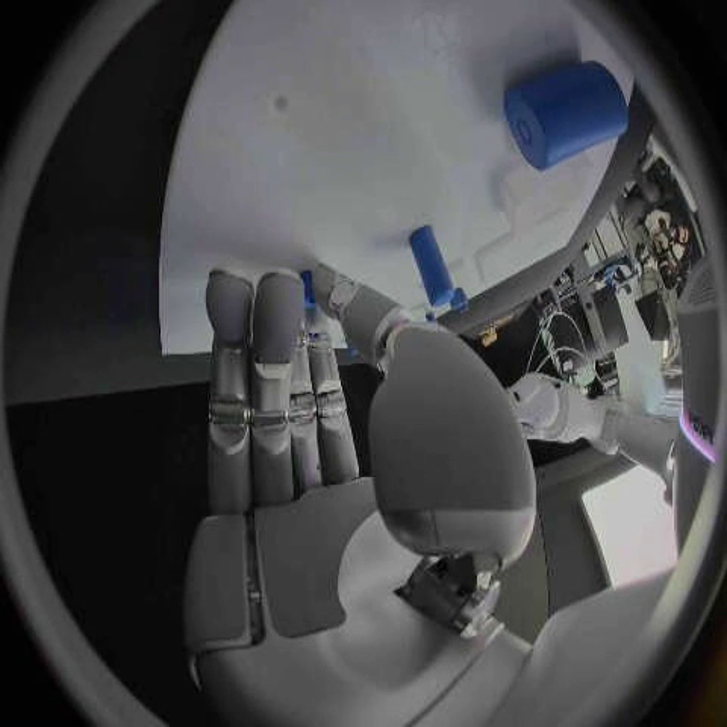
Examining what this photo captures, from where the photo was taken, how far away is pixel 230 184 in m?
0.058

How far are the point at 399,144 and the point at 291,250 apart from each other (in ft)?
0.226

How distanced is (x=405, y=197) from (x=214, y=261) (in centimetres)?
10.5

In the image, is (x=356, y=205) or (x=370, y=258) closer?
(x=356, y=205)

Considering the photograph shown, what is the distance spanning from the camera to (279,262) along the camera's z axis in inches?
4.18

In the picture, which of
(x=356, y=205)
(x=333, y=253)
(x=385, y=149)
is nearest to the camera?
(x=385, y=149)

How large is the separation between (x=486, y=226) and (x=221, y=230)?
0.614ft

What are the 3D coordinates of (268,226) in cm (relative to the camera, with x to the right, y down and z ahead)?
(-4.2, -5.2, 8.3)

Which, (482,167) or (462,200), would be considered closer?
(482,167)

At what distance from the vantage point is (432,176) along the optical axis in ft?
0.273

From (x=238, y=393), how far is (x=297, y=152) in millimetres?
79

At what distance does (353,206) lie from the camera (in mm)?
88

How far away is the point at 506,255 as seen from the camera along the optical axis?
19.0cm

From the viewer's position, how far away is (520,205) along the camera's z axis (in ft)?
0.377

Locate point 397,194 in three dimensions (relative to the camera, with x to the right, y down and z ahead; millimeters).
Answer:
(20, -69, 89)

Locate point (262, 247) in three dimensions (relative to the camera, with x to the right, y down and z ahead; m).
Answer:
(-0.050, -0.048, 0.093)

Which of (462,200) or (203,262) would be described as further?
(462,200)

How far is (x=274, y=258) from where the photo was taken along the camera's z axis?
102mm

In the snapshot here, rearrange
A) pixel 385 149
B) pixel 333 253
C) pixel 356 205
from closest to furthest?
pixel 385 149, pixel 356 205, pixel 333 253

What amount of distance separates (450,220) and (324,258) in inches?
3.51

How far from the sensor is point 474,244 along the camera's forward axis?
15.9 cm

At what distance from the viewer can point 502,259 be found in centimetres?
19.9

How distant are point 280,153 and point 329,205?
0.031m
